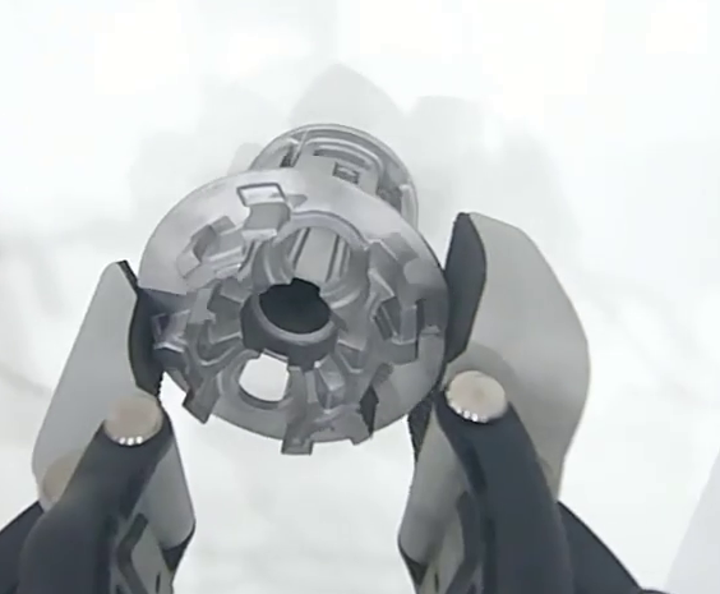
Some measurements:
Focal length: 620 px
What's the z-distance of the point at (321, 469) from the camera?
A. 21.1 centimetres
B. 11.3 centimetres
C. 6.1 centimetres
A
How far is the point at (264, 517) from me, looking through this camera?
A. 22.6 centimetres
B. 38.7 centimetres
A
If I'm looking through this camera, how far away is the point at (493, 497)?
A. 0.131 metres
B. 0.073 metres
B
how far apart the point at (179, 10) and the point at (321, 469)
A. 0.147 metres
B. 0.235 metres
A
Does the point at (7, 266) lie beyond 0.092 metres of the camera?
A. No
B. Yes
B
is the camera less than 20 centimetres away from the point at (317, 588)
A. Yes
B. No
B
